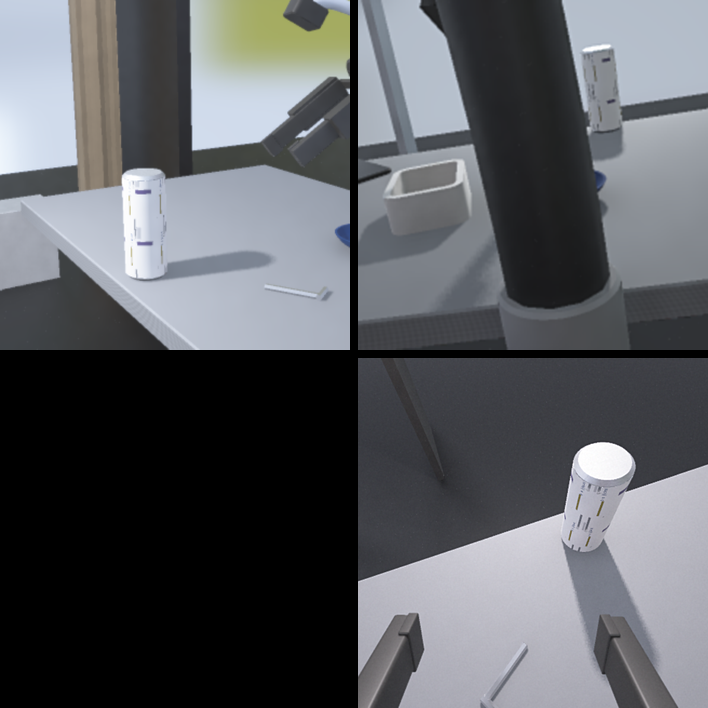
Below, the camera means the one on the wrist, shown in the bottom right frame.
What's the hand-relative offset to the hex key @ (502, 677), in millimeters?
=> 5 mm to the left, 138 mm down and 84 mm forward in the gripper frame.
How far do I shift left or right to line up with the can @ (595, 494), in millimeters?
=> That's 76 mm to the right.
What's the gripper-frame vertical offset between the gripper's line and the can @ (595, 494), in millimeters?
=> Roughly 43 mm up.
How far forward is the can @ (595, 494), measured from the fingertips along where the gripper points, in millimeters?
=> Close to 123 mm.
